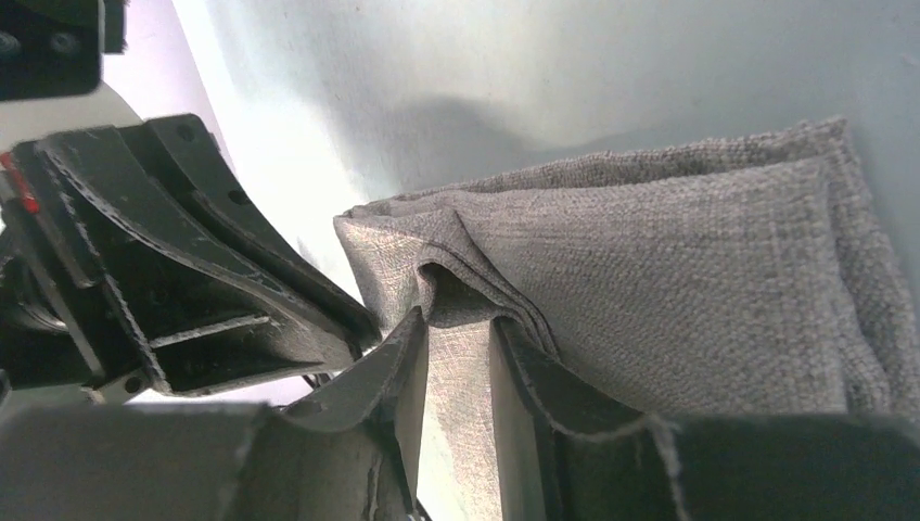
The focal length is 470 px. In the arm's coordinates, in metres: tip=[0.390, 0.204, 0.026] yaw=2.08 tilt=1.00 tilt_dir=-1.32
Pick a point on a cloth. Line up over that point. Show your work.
Cloth: pixel (688, 265)
Spot straight below the gripper: (459, 313)
Error right in the picture ≈ 0.058 m
Error up in the picture ≈ 0.056 m
Picture right, in the arm's axes = (cos(yaw), sin(yaw)) = (cos(2.08), sin(2.08)) = (-0.487, 0.873)
Picture up, in the arm's axes = (-sin(yaw), cos(yaw)) = (-0.873, -0.487)
Move = error right × picture right + error up × picture up = 0.058 × (-0.487, 0.873) + 0.056 × (-0.873, -0.487) = (-0.077, 0.023) m
Goal = tip + move = (0.390, 0.204) + (-0.077, 0.023) = (0.313, 0.227) m
Length of the move = √((-0.077)² + 0.023²) = 0.080 m
Lined up already (within 0.02 m)? 0.080 ≥ 0.02, so no
